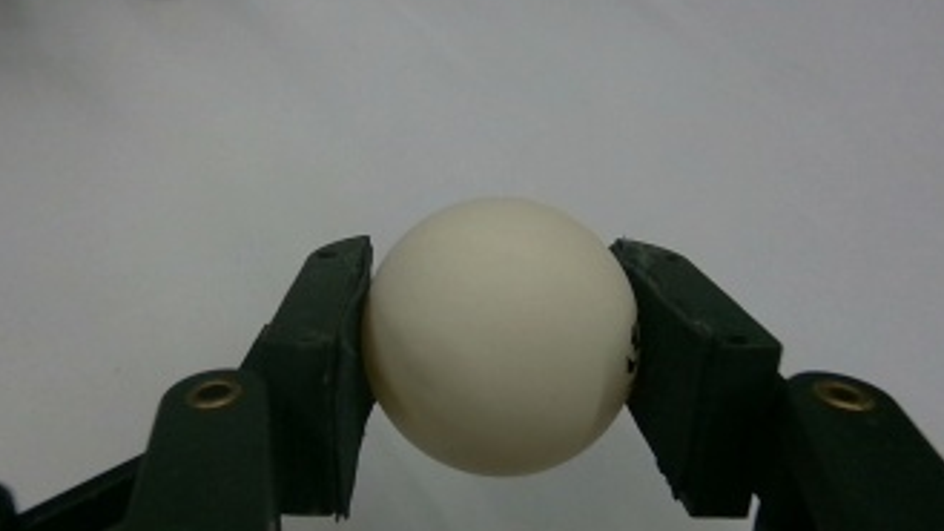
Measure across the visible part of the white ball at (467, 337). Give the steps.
True span ≈ 3.1 cm
Edges: (365, 337), (629, 337)
Span in the image = 629 - 365 = 264 px
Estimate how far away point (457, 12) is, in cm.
26.1
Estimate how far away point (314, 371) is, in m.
0.06
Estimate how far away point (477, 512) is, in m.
0.15
